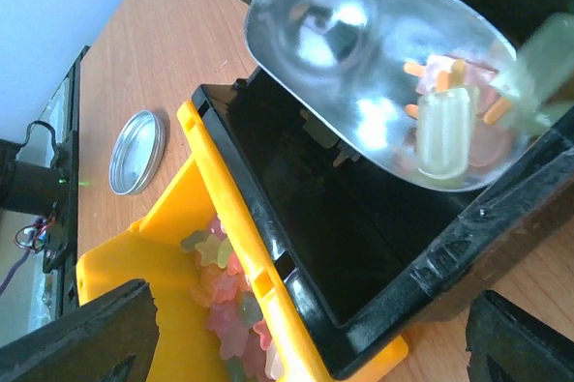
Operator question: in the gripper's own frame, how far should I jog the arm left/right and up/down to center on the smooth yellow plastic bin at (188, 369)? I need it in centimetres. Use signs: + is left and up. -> 6.6, -10.7
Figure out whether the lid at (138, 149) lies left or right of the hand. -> left
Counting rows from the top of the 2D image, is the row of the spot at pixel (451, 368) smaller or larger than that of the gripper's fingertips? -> larger
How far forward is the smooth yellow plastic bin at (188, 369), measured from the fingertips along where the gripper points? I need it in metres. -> 0.061
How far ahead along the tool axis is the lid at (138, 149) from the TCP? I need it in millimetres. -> 277
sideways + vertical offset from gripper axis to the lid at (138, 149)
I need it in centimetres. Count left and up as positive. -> 17.8, -7.1
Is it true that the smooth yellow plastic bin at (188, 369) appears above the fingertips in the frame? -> no
